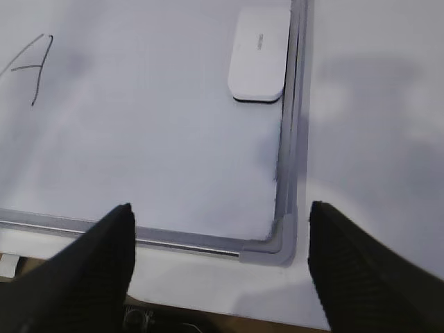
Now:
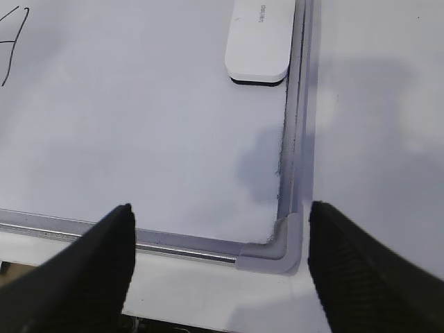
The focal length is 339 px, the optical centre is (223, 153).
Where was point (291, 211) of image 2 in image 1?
[287, 212]
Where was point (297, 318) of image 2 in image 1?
[293, 303]
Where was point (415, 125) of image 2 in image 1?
[395, 137]
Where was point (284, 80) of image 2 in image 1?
[280, 98]
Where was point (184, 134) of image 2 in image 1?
[193, 146]
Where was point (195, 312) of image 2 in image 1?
[205, 299]
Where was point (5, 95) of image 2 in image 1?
[35, 113]
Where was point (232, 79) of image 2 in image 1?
[235, 98]
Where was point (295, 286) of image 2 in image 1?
[291, 277]
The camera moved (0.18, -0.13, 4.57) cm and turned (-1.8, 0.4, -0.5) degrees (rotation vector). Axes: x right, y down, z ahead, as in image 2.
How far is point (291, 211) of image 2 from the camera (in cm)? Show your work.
Match in image 1: (287, 212)
Lens distortion: small
With the camera's turn undone = (287, 212) rotated by (1.8, -0.4, 0.5) degrees = (284, 202)
Shift in y = 202 - 211 = -9 px, too small to triangulate
Estimated depth: about 27.4 cm
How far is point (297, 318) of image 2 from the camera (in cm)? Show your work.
Match in image 1: (293, 303)
Lens distortion: small
With the camera's turn undone = (293, 303) rotated by (1.8, -0.4, 0.5) degrees = (288, 291)
Shift in y = 291 - 318 = -27 px
Pixels from centre = 291 - 153 = 138 px
Depth = (focal length * move down - pixels from centre * move ahead) / shift = (339 * (-0.13) - 138 * 4.57) / (-27) = (-44.07 - 630.66) / (-27) = -674.73 / (-27) = 25.0 cm
